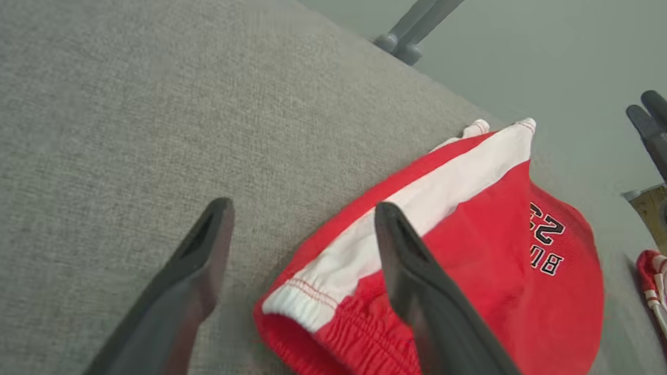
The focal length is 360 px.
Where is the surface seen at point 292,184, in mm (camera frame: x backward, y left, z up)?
(-190, 22, 2)

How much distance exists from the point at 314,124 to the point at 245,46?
6.5 centimetres

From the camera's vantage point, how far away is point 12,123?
124 mm

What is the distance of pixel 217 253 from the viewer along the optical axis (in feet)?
0.292

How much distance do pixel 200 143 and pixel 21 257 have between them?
0.282ft

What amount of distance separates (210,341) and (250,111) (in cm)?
11.9

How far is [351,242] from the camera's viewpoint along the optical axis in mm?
157

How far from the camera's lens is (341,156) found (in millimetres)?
223

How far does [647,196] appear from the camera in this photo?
3.340 feet

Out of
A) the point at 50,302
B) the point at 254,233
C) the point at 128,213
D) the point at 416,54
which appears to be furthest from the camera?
the point at 416,54

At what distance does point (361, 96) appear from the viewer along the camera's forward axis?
0.266m

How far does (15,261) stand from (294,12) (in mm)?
235

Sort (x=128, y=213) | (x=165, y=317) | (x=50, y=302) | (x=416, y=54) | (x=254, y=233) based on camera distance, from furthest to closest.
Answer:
(x=416, y=54), (x=254, y=233), (x=128, y=213), (x=50, y=302), (x=165, y=317)

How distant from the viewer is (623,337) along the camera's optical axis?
334 millimetres

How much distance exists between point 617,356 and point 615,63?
58.1 cm

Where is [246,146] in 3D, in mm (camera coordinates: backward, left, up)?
(-184, 46, 21)

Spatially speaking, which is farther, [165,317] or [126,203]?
[126,203]

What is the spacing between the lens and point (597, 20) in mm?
621

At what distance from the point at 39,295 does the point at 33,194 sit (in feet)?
0.122

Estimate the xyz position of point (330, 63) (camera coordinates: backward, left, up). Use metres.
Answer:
(-0.264, 0.003, 0.090)

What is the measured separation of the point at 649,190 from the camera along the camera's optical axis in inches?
39.02

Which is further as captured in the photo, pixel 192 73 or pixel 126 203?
pixel 192 73
